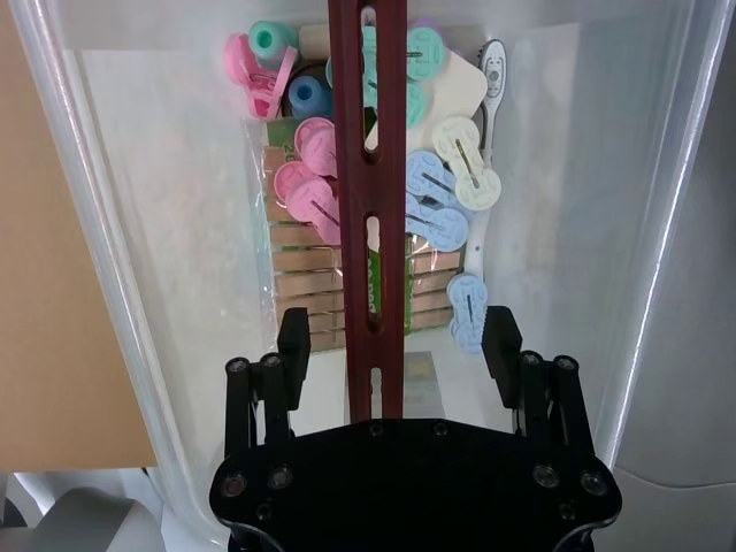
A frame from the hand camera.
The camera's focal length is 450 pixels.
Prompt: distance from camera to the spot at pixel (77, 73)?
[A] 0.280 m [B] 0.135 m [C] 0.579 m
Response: A

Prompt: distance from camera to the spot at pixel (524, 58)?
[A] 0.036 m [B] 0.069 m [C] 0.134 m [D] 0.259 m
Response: D

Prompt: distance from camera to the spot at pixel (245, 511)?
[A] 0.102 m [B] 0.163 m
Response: A

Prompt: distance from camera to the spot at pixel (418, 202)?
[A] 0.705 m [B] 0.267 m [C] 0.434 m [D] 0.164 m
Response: B

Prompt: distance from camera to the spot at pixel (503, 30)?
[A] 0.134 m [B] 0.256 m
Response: B

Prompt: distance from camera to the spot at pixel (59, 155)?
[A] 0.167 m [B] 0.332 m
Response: B

